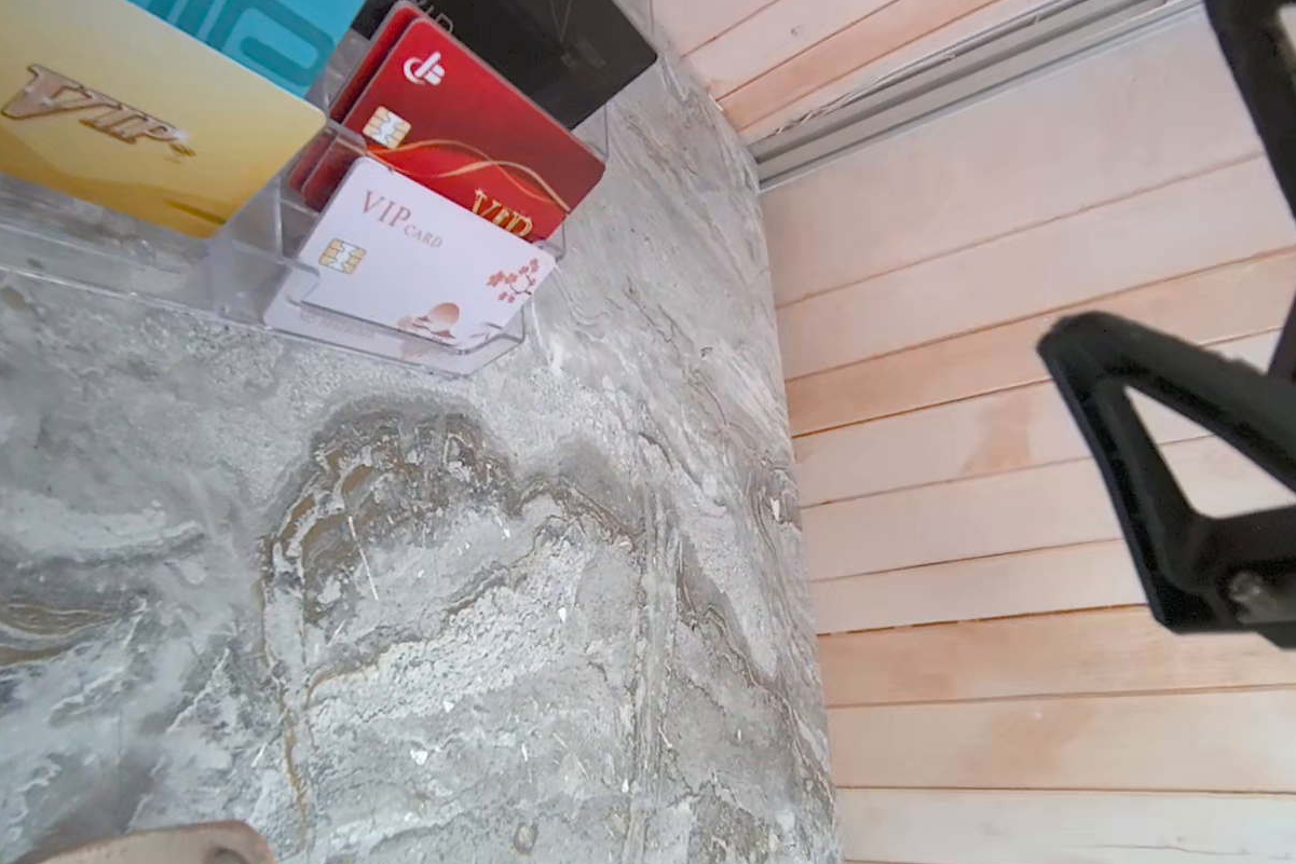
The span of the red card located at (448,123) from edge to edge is 3.5 cm.
